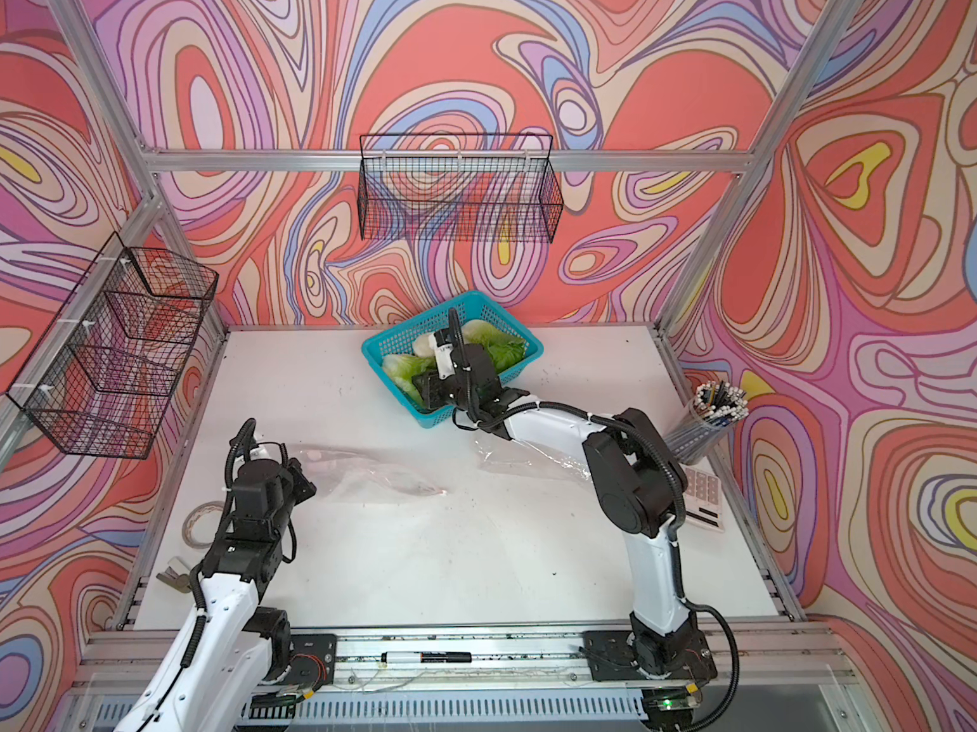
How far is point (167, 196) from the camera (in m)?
0.976
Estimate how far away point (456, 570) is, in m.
0.842
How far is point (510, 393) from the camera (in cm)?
77.9
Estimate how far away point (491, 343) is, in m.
1.030
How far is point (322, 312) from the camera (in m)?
1.223
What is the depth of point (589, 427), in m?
0.595
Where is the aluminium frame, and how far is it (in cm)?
(158, 198), 93.7 cm
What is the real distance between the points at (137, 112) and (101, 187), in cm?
16.0
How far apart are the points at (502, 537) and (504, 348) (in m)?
0.398
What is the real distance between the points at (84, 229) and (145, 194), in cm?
19.8
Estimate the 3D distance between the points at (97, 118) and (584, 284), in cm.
105.3
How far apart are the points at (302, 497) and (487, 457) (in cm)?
36.9
